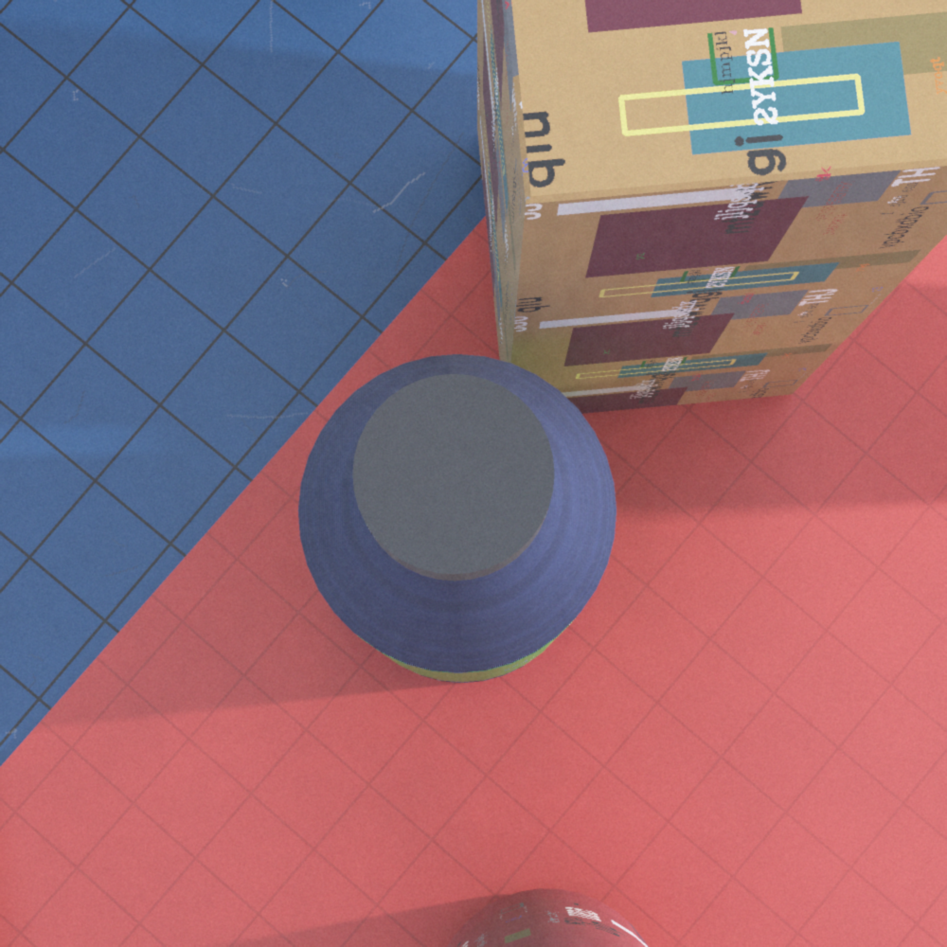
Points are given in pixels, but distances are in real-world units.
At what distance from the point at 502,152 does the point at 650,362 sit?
78mm

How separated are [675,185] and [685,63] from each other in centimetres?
1.7

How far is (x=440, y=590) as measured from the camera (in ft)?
0.95

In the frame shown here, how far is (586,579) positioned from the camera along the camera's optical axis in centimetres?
31.0

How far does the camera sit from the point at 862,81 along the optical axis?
0.821 ft

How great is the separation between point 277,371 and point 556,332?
117mm

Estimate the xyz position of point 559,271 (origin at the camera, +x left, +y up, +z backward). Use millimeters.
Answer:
(-14, 32, -289)

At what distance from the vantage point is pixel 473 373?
0.31m

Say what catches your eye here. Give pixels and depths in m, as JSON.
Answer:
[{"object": "bottle", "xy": [457, 515], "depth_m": 0.268}]

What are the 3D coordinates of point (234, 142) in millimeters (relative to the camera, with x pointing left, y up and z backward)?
(58, 81, -442)

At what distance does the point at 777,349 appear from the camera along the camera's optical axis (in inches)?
14.69

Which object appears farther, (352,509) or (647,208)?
(352,509)

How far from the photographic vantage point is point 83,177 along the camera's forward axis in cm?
44.1

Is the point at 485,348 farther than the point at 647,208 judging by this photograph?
Yes

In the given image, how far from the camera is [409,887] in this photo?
41.7 centimetres

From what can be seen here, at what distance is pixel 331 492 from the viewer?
0.30 m

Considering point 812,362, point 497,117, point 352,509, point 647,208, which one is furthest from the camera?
point 812,362

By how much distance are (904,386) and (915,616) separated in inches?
2.16
